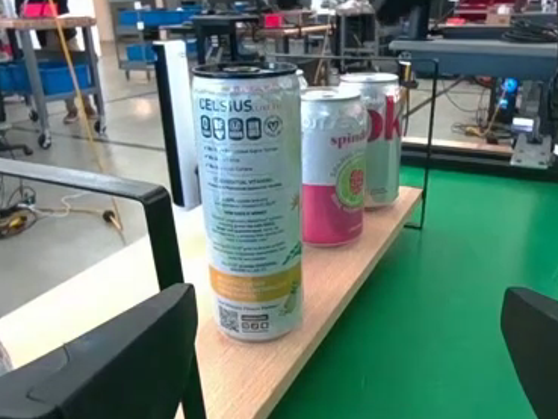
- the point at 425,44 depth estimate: 106.0 cm
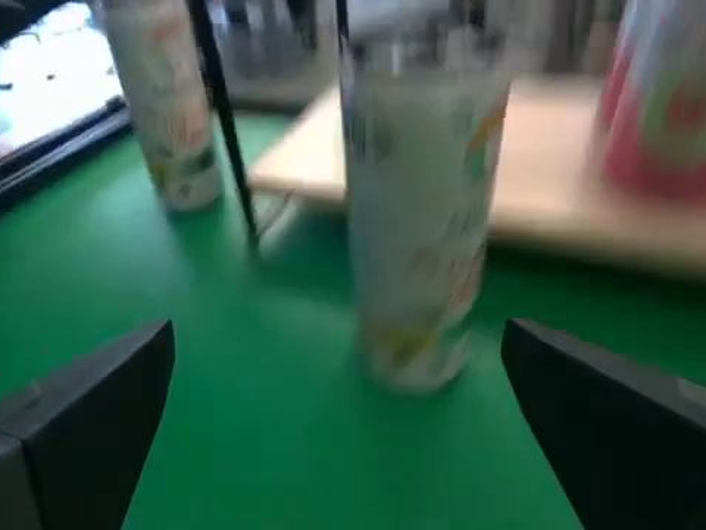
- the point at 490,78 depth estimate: 14.4 cm
